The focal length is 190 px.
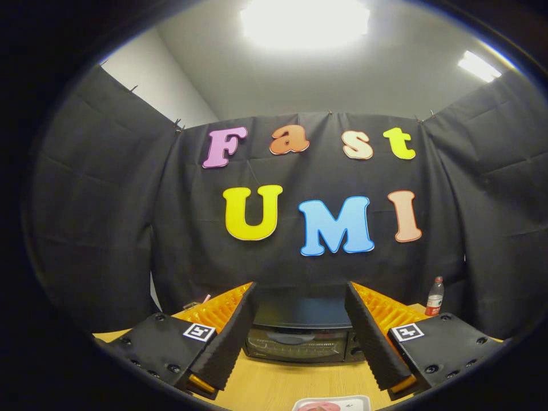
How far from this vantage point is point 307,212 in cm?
90.0

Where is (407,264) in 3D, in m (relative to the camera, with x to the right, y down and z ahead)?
(0.644, 0.331, 0.703)

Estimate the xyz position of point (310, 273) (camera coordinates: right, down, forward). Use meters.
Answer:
(0.159, 0.359, 0.802)

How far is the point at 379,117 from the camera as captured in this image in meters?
1.06

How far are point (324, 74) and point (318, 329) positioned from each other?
255.0 centimetres

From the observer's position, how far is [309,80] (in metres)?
1.80

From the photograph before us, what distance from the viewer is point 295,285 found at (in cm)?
79.7

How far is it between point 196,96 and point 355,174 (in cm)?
251.0

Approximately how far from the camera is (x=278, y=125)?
114.8 centimetres

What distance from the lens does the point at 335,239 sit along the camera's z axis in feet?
2.71

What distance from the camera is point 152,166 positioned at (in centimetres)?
106.1

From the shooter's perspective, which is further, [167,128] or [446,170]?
[167,128]

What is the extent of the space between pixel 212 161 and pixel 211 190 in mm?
227

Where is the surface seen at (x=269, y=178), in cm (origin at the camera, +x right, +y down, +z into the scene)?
(-2.9, -17.0, 101.7)

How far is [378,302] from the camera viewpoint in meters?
0.09

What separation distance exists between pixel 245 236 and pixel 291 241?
23.2cm

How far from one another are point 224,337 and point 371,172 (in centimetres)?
105.0

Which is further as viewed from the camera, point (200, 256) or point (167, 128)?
point (167, 128)

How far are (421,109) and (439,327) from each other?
2.81m

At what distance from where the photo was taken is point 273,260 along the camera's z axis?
85.6 centimetres

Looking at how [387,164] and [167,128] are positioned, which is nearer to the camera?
[387,164]

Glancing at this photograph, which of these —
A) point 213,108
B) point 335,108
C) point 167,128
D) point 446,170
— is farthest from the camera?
point 213,108

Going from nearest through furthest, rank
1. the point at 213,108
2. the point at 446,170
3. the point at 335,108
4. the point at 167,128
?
the point at 446,170 < the point at 167,128 < the point at 335,108 < the point at 213,108
